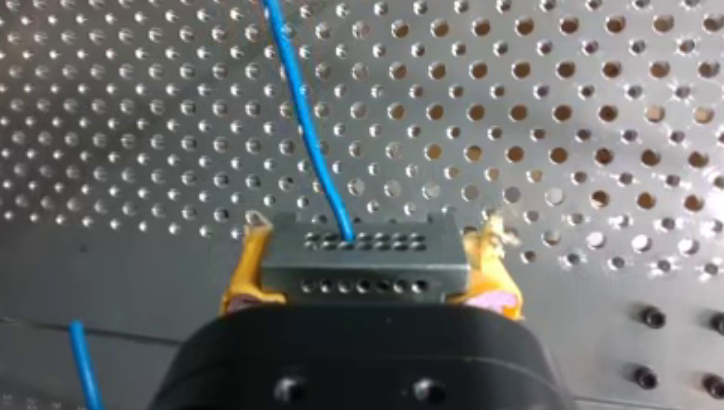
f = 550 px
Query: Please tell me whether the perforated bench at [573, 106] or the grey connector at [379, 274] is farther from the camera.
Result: The perforated bench
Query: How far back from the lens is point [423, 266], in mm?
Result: 114 millimetres
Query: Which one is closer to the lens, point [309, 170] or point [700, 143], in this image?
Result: Point [700, 143]
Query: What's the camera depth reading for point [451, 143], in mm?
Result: 279 millimetres
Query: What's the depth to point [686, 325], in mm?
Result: 259 millimetres
